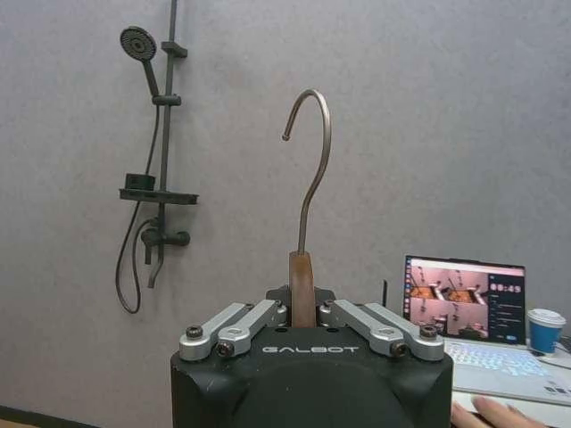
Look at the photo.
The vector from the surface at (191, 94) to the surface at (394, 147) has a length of seventy-eight centimetres.
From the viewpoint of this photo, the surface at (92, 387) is one hundred fifty-one centimetres away.
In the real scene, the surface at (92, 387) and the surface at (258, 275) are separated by ninety-two centimetres, point to point.
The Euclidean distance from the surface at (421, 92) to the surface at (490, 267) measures sixty-one centimetres.
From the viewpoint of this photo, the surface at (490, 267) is one hundred two centimetres away.
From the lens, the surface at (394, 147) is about one hundred twenty-one centimetres away.
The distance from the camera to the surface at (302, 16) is one hundred twenty-four centimetres.
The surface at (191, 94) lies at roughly one hundred thirty-four centimetres from the camera.
